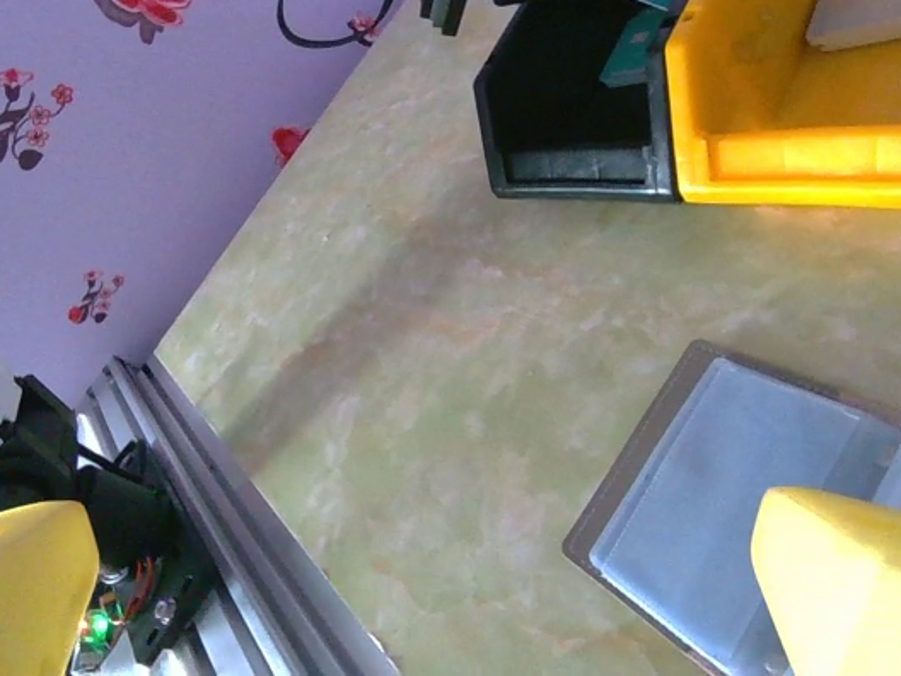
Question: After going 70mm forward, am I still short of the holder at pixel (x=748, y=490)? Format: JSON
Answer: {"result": true}

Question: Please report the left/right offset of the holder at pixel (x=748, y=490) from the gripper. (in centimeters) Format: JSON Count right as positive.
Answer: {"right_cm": 11.4}

